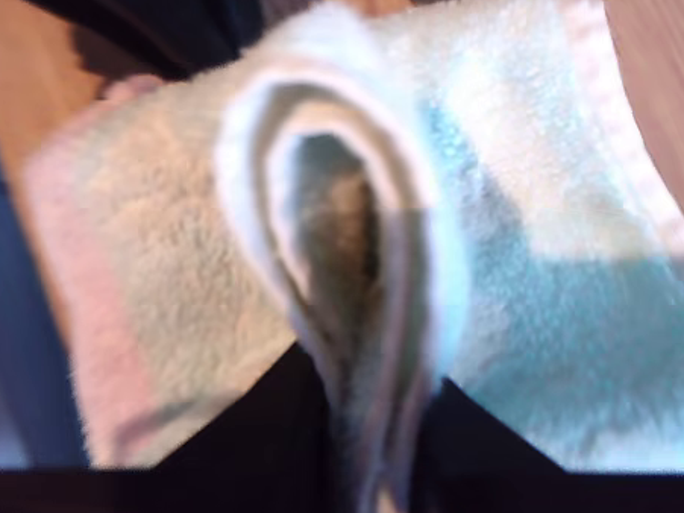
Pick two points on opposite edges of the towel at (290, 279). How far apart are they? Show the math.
Physical span ≈ 13.1 cm
Edges: (71, 322), (676, 206)
Apparent span = sqrt((676 - 71)^2 + (322 - 206)^2) = 616 px
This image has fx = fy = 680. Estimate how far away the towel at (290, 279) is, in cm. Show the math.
Depth = focal length * physical span / apparent span = 680 * 13.1 / 616 = 14.5 cm
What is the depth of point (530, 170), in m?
0.146
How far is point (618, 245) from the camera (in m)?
0.142
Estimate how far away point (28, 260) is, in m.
0.187
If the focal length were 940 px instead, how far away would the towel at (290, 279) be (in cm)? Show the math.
Depth = focal length * physical span / apparent span = 940 * 13.1 / 616 = 20.0 cm
